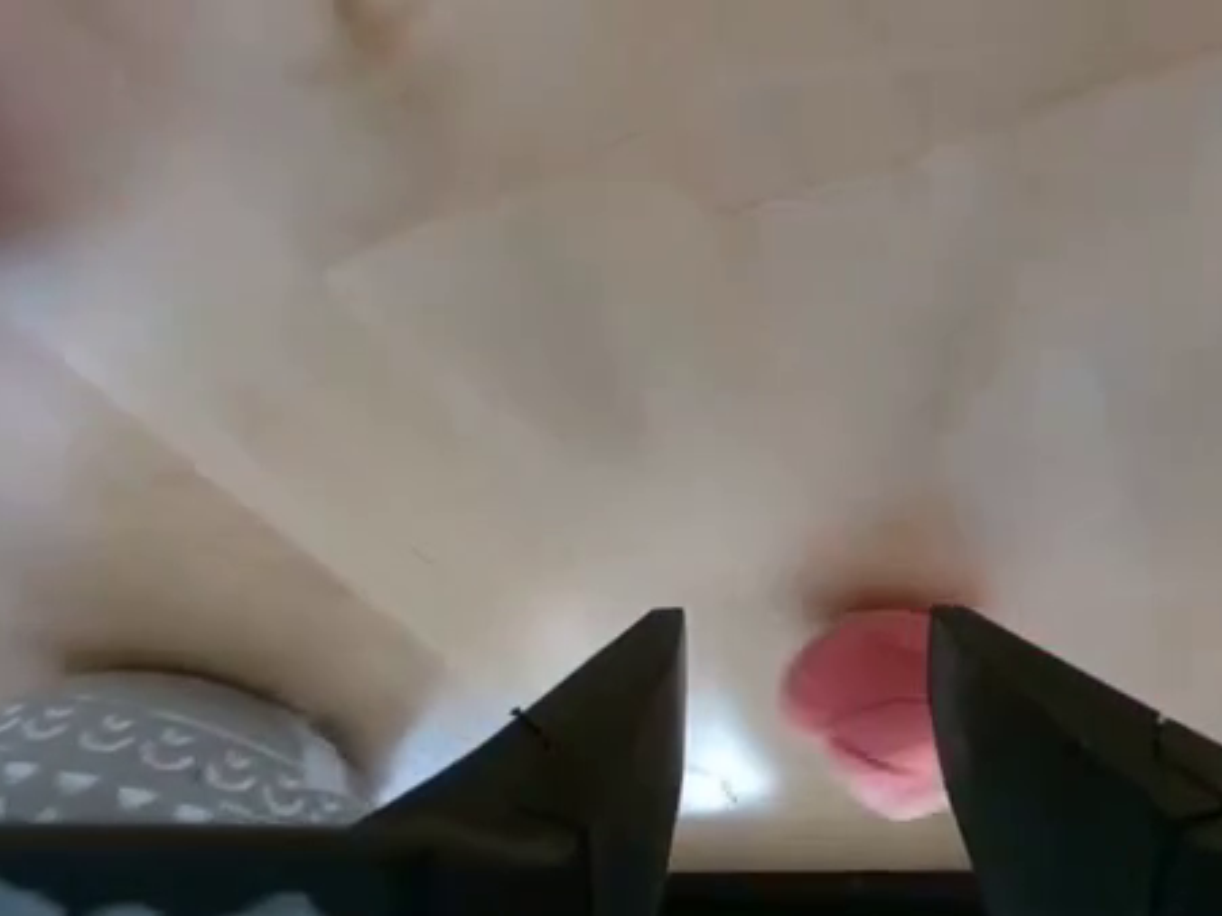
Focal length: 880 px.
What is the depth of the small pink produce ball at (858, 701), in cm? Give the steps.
Real size ≈ 2.8 cm
Endpoints: (850, 615), (870, 809)
Size in the image = √((870 − 850)² + (809 − 615)²) = 195 px
Depth = focal length × real size ÷ size in the image = 880 × 2.8 ÷ 195 = 12.6 cm
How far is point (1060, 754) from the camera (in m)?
0.071
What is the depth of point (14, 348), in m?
0.120
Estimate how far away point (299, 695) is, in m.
0.201
